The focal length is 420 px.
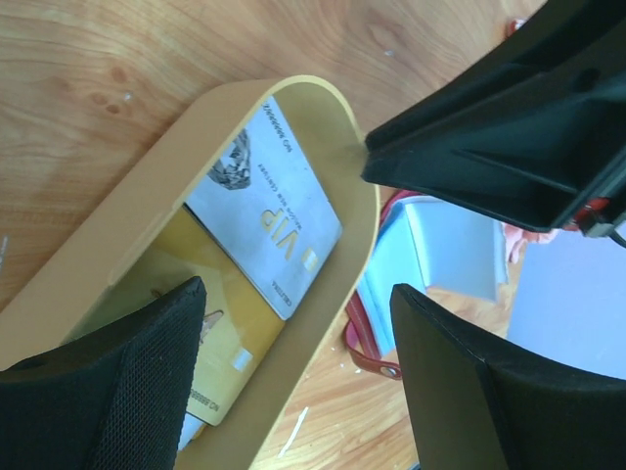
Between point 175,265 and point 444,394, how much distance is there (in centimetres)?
9.5

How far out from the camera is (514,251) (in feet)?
1.930

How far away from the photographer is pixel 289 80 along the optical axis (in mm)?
143

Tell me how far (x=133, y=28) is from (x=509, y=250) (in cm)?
53.1

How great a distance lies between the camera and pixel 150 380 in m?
0.094

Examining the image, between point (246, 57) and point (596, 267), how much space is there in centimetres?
69.1

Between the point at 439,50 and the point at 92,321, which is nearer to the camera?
the point at 92,321

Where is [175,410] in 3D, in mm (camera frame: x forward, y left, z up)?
(113, 38, -48)

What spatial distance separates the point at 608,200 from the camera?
6.47 inches

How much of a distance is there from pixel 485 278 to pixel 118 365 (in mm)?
289

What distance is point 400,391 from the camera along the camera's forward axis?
1.259 feet

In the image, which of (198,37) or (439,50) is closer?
(198,37)

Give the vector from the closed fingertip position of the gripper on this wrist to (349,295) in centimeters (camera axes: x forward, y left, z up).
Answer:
(4.6, -2.2, -0.8)

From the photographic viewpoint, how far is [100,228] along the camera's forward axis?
12.4cm

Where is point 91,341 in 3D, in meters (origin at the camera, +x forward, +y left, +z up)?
(0.090, 0.048, -0.023)

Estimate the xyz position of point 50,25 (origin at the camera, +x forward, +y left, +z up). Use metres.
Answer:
(0.121, 0.077, 0.061)

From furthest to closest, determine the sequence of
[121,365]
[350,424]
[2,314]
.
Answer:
[350,424] → [2,314] → [121,365]

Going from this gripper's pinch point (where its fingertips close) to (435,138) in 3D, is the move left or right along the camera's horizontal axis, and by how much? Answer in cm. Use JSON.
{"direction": "right", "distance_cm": 5.1}

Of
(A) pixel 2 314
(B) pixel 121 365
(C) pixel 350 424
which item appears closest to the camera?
(B) pixel 121 365

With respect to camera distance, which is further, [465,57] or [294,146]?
[465,57]

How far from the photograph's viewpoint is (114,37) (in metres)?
0.135

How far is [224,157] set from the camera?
0.148m

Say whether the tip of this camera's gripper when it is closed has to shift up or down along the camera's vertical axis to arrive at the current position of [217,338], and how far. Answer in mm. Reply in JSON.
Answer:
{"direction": "down", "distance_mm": 20}

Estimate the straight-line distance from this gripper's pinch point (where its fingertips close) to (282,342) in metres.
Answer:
0.054

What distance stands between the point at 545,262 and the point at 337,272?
631 mm

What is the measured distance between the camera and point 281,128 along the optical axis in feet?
0.541

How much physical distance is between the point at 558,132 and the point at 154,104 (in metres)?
0.146
